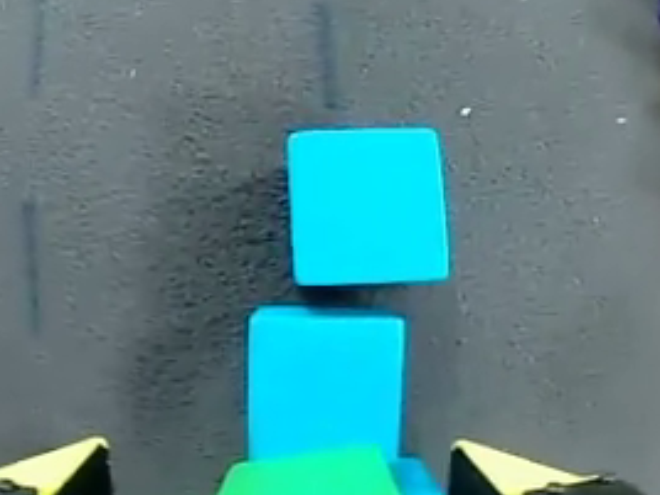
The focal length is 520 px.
Q: What width must the gripper clear to close on the blue cube near column 370, row 183?
(A) 2.9 centimeters
(B) 5.4 centimeters
(C) 1.6 centimeters
A: (A)
